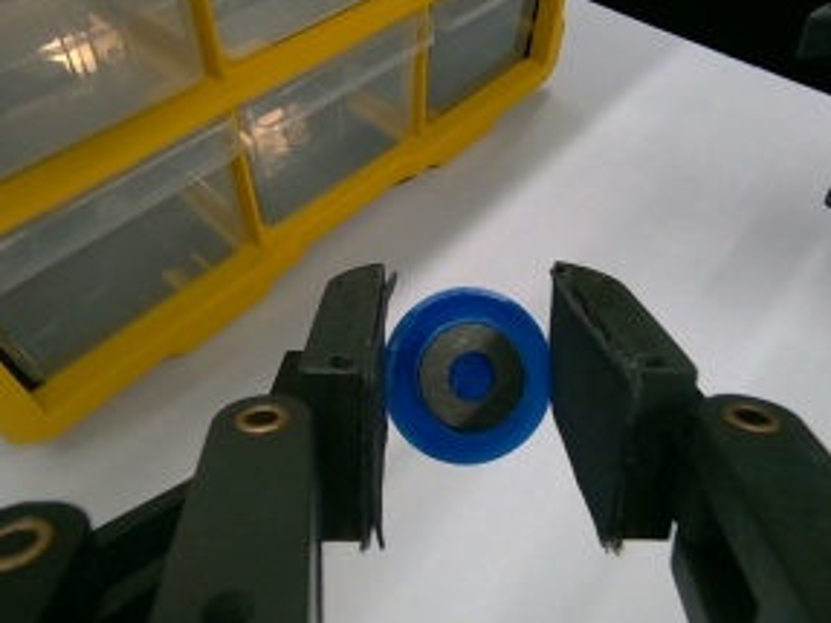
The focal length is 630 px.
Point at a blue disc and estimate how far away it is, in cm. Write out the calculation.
Location: (467, 363)
Endpoints: (467, 288), (467, 462)
Apparent span = 462 − 288 = 174 px
Actual span ≈ 2.7 cm
Depth = focal length × actual span / apparent span = 630 × 2.7 / 174 = 9.8 cm
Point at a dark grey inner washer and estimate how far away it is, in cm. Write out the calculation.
Location: (470, 415)
Endpoints: (471, 325), (471, 430)
Apparent span = 430 − 325 = 105 px
Actual span ≈ 1.6 cm
Depth = focal length × actual span / apparent span = 630 × 1.6 / 105 = 9.6 cm
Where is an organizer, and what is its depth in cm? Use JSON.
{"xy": [105, 111], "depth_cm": 21.7}
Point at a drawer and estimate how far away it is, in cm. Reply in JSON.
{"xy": [62, 282], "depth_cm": 24.3}
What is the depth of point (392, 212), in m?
0.362
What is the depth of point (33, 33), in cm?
18.6
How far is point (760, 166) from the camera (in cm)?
40.2
